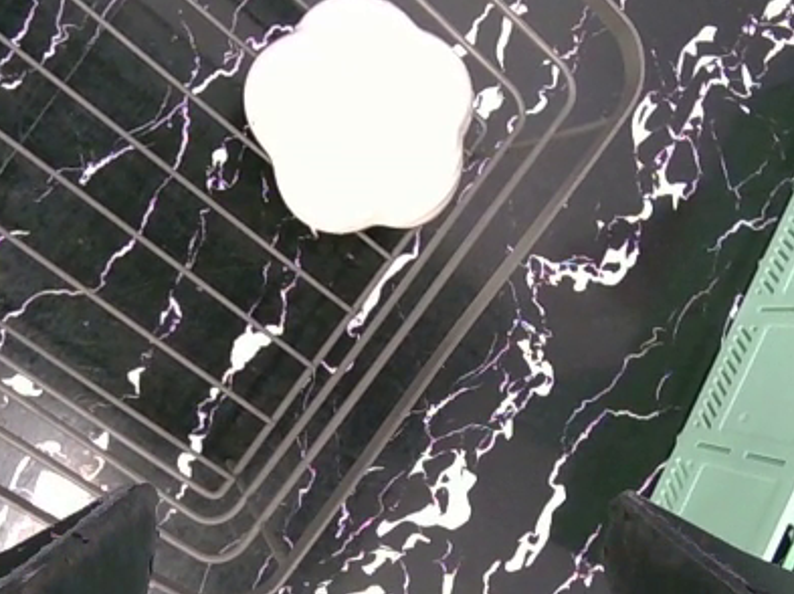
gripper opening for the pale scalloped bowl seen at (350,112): 3 inches
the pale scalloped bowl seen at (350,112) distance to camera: 12 inches
